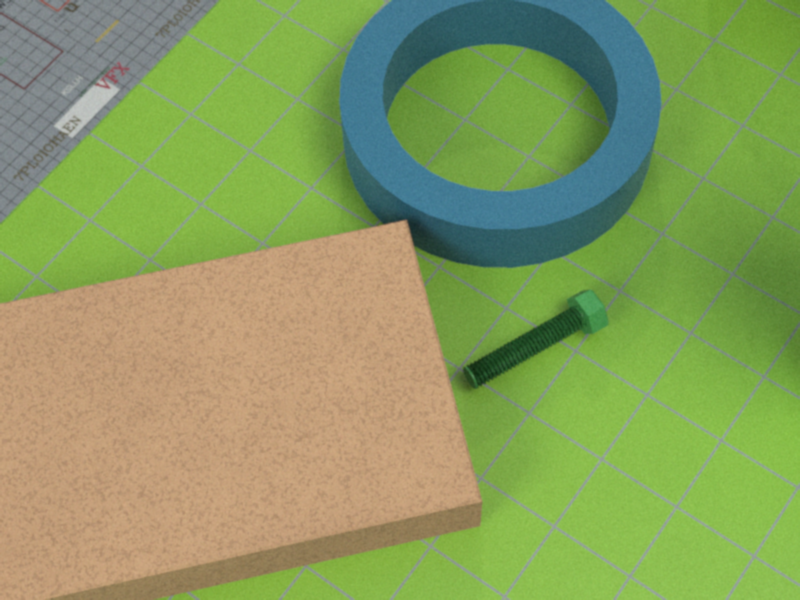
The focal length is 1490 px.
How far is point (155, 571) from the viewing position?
1.341ft

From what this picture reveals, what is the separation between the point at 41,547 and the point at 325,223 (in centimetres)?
14.1

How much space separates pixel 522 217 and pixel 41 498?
166mm

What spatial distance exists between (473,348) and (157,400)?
0.099m

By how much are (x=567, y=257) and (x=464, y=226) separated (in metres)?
0.041

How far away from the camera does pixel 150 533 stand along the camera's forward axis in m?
0.414

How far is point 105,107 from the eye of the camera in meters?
1.258

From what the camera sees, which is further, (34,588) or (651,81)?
(651,81)

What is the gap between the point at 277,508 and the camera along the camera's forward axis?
0.416 metres

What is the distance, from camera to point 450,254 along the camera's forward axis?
0.475 m

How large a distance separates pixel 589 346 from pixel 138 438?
0.141 meters

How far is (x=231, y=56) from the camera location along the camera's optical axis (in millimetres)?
519

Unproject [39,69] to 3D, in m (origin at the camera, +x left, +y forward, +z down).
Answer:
(0.310, 1.279, -0.198)

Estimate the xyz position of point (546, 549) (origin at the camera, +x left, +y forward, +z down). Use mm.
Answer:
(-43, 432, 73)

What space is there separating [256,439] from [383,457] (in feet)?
0.121

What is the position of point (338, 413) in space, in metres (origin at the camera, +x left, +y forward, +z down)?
(0.018, 0.430, 0.033)

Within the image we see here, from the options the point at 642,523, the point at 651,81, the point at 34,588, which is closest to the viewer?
the point at 34,588

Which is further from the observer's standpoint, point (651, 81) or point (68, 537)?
point (651, 81)

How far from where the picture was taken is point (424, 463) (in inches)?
16.61

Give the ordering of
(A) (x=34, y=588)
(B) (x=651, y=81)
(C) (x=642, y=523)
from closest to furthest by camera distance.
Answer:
(A) (x=34, y=588) → (C) (x=642, y=523) → (B) (x=651, y=81)

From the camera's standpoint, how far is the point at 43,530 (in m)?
0.415

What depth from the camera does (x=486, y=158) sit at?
497 millimetres

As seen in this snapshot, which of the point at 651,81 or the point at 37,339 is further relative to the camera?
the point at 651,81
